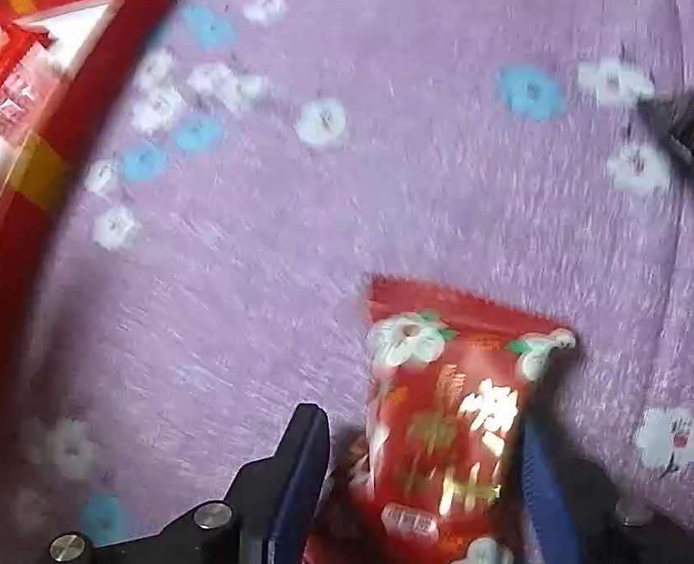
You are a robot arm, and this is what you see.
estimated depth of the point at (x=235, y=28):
21 centimetres
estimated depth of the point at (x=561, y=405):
12 centimetres
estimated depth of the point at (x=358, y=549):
11 centimetres
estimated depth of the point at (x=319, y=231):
16 centimetres
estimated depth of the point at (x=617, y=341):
12 centimetres
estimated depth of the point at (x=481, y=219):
15 centimetres
